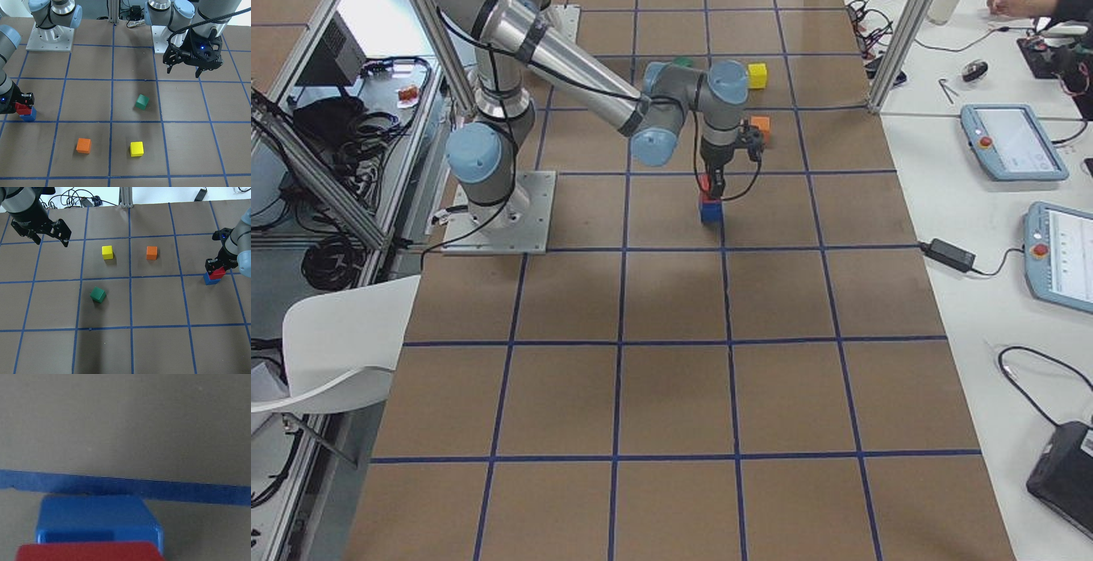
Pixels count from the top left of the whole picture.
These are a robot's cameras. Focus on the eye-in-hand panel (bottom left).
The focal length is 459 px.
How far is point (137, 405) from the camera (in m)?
0.22
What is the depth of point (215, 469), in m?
0.22
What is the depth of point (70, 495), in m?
0.23
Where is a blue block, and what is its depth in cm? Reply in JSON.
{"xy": [98, 521], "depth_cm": 18.5}
